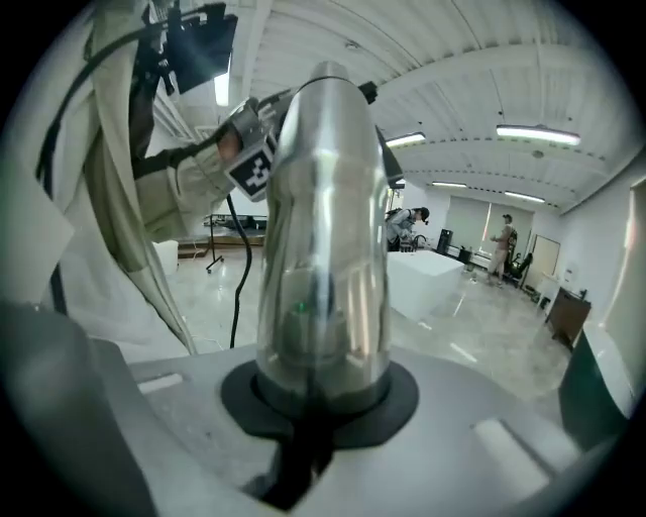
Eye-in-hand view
Which is nearest the camera out of the spot at pixel [214, 326] and the spot at pixel [437, 293]?
Answer:
the spot at pixel [214, 326]
What's the camera depth reading for the spot at pixel [403, 324] in centimeters? Roughly is fine. Say it as you would aloud.
Answer:
one hundred thirty-seven centimetres
Compute the depth of the spot at pixel [427, 149] in camera coordinates. (Unit: centimeters) Roughly is fine. Say it as you would aloud.
Answer:
two hundred seventy-three centimetres
